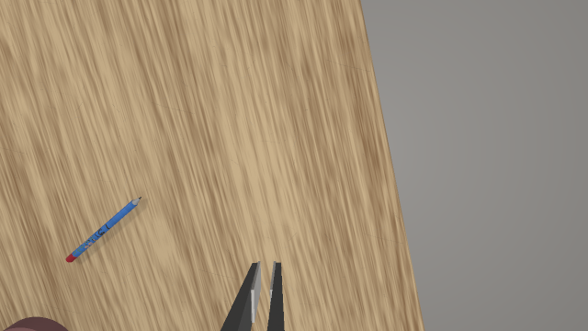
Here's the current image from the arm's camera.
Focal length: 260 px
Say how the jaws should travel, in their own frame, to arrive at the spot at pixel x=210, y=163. 7.2 cm left; 3.0 cm up; 16.6 cm forward.
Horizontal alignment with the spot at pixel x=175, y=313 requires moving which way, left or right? Left.
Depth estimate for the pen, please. 27.4 cm.
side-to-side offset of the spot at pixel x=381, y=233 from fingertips 10.6 cm right.
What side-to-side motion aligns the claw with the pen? 18.4 cm left.
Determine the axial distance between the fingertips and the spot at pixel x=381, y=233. 16.0 cm.
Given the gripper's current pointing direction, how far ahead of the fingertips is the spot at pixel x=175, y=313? 16.5 cm.
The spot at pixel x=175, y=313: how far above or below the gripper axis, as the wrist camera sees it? 13.5 cm down.
